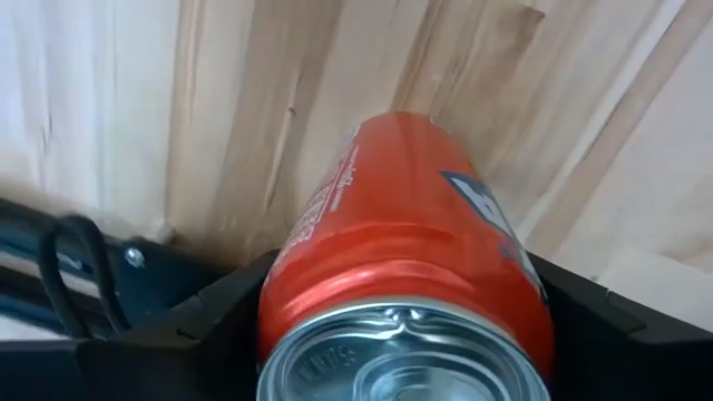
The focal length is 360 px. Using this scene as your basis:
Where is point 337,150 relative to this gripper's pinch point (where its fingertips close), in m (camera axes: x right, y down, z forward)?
(-0.021, -0.044, 0.065)

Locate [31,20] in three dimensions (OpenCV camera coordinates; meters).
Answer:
(-0.151, -0.084, 0.165)

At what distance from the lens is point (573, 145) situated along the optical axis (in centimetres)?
16.0

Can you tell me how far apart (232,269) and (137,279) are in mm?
48

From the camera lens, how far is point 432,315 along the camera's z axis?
0.059 m

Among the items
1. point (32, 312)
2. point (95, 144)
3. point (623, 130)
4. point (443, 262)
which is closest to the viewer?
point (443, 262)

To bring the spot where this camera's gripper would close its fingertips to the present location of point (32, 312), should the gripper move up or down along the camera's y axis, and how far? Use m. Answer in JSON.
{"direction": "down", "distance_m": 0.049}

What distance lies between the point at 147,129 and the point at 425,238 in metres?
0.172

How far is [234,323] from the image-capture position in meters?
0.071

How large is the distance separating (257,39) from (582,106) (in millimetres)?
142

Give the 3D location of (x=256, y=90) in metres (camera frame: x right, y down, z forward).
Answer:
(-0.047, -0.052, 0.166)

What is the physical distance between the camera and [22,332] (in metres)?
0.259

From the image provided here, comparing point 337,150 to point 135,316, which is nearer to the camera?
point 337,150

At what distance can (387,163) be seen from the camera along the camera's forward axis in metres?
0.095

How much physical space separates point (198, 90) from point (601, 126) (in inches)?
7.18

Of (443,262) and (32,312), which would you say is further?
(32,312)

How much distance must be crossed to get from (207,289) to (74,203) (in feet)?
0.611

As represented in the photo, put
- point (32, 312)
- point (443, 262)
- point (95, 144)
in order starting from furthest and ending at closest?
point (32, 312) → point (95, 144) → point (443, 262)

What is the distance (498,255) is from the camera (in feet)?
0.220

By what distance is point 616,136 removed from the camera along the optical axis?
6.13 inches

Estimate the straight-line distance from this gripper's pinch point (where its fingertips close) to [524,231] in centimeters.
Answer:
10.2

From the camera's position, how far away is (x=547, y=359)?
0.233 ft

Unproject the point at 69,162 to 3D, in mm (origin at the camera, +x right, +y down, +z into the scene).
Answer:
(-158, -23, 195)

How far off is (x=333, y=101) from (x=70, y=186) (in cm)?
16.1

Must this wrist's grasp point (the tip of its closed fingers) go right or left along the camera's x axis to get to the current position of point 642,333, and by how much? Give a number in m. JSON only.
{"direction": "right", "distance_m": 0.036}

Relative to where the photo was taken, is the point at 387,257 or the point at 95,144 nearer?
the point at 387,257

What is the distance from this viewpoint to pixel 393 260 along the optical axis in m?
0.062
